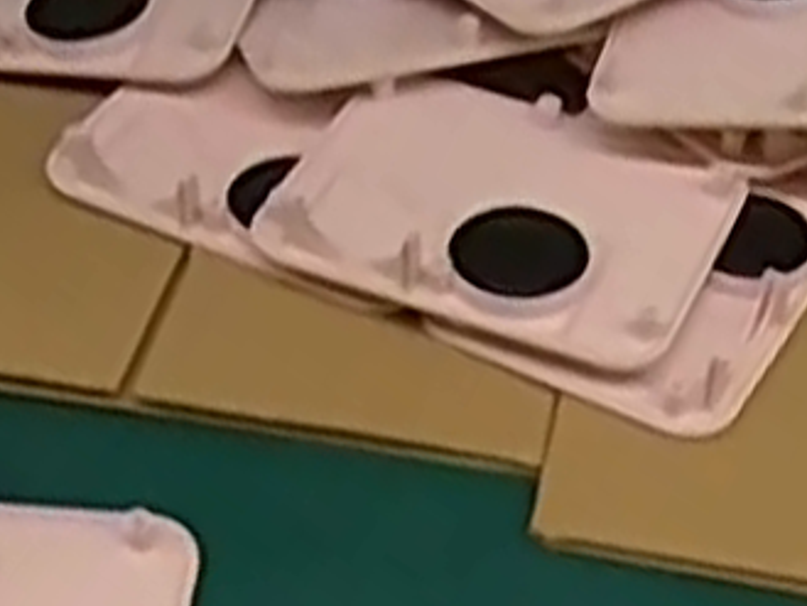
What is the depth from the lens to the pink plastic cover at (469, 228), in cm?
50.8
